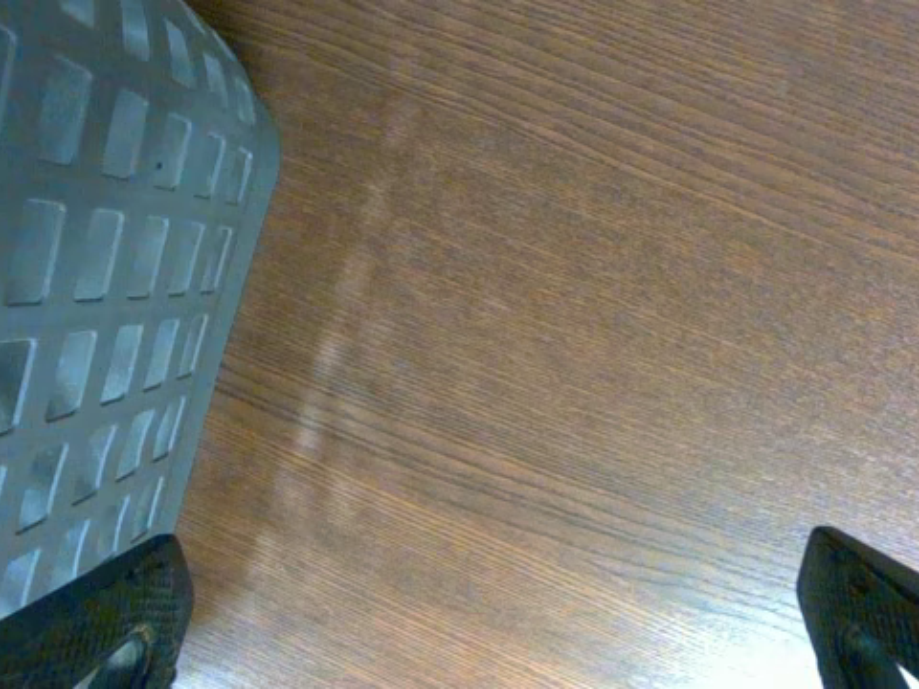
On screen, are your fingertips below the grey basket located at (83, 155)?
Yes.
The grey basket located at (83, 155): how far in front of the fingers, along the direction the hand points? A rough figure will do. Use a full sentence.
To be level with the grey basket located at (83, 155), the gripper must still advance 0.09 metres.
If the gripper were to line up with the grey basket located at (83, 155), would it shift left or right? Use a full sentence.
With respect to the fingers, the grey basket located at (83, 155) is located on the left.
